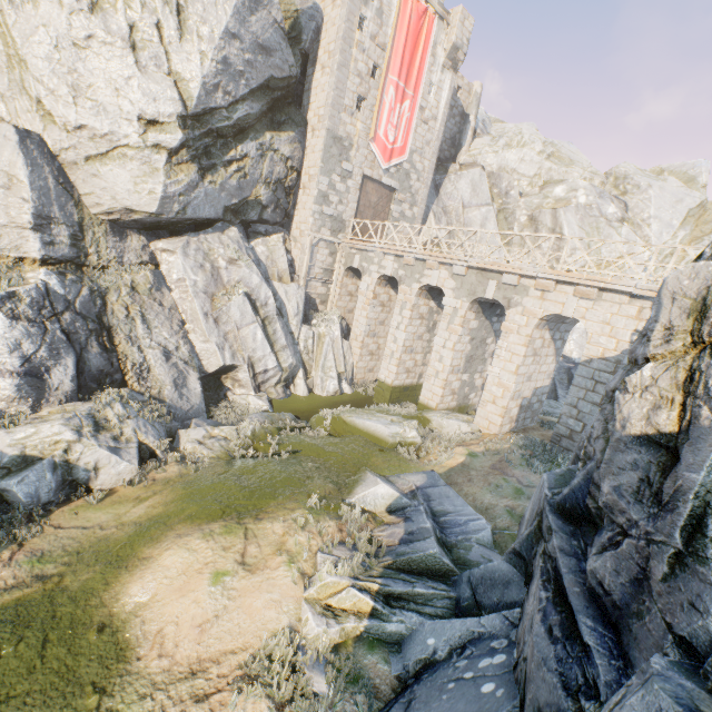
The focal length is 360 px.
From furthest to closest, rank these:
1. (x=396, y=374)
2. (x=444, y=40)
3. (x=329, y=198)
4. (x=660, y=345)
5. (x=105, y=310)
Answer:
1. (x=444, y=40)
2. (x=329, y=198)
3. (x=396, y=374)
4. (x=105, y=310)
5. (x=660, y=345)

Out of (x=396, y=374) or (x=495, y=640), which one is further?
(x=396, y=374)

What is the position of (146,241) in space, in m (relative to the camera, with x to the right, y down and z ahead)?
(-9.16, -4.98, 15.55)

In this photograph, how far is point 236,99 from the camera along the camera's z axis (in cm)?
1578

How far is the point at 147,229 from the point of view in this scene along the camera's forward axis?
15711mm

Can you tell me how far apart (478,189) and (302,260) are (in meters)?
17.0

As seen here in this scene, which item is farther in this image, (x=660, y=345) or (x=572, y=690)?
(x=660, y=345)

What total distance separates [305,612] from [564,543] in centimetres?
458

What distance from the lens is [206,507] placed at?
28.5 feet

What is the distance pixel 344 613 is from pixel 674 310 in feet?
22.9

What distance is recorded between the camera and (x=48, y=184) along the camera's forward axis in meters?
12.9

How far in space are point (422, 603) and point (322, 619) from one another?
6.29ft

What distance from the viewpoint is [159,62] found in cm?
1357

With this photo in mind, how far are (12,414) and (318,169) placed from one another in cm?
1693

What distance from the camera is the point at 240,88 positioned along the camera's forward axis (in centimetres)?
1583

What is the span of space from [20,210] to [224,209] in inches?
294

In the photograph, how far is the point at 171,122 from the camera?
45.8 ft

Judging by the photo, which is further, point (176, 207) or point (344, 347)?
point (344, 347)

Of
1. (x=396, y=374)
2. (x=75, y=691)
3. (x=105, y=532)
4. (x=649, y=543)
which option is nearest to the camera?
(x=649, y=543)

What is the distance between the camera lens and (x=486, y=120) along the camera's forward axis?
104 ft

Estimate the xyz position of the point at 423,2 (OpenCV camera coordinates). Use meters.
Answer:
(3.75, -19.70, 19.86)

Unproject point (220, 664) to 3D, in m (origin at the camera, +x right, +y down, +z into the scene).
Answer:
(-2.16, 4.94, 5.70)

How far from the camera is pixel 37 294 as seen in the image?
11.2m
